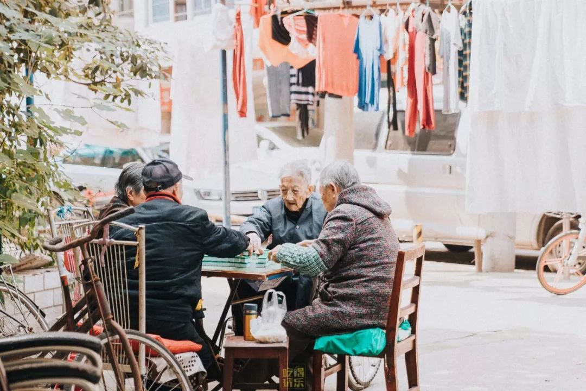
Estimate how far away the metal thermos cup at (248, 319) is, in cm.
837.4
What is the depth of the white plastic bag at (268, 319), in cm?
843.6
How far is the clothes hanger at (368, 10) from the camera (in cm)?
1596.0
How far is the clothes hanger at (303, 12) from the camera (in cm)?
1575.2
